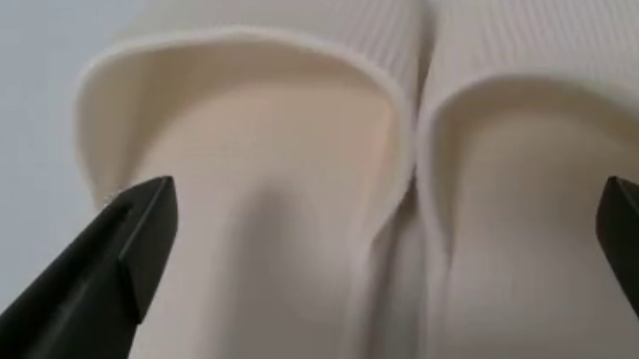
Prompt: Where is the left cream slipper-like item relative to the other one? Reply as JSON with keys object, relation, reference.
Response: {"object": "left cream slipper-like item", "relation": "next to", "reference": "right cream slipper-like item"}

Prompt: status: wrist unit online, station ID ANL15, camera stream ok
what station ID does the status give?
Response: The station ID is ANL15.

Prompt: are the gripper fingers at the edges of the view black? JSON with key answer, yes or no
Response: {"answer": "yes"}

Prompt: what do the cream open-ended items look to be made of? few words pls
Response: soft fabric, ribbed on top

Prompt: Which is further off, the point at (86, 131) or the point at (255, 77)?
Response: the point at (255, 77)

